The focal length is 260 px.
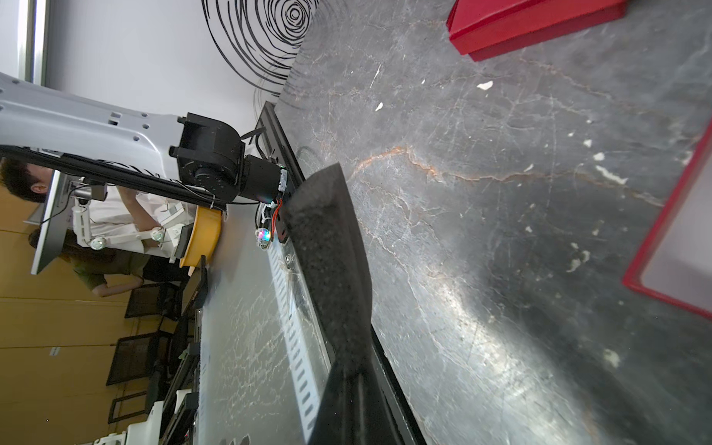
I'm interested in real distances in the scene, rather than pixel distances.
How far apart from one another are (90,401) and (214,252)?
2.902m

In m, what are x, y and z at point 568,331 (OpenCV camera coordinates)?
(0.102, 0.049, 0.127)

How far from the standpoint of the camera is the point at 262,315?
0.384 m

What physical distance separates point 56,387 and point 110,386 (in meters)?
0.371

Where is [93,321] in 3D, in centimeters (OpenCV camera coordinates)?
(-274.9, 96.5, 264.2)

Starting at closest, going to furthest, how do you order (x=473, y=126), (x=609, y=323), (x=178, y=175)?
(x=609, y=323) → (x=473, y=126) → (x=178, y=175)

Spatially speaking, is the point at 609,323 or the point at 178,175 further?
the point at 178,175

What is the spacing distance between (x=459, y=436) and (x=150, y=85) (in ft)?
2.407

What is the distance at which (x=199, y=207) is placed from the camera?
68.0 cm

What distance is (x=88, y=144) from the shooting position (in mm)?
286

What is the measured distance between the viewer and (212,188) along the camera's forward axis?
349mm

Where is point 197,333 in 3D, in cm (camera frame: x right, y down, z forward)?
(-41.9, 27.3, 67.5)

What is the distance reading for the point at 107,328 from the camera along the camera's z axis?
8.798ft

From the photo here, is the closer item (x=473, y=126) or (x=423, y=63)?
(x=473, y=126)

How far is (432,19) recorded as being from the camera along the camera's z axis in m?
0.247

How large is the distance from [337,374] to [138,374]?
3.573m

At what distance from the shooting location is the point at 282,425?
283 millimetres

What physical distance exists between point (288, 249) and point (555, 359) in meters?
0.307

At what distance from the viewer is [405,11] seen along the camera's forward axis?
281 millimetres

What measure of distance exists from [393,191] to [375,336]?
118 millimetres

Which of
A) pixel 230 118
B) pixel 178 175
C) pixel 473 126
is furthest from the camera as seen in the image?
pixel 230 118

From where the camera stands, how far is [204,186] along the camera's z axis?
1.127ft

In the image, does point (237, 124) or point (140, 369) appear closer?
point (237, 124)
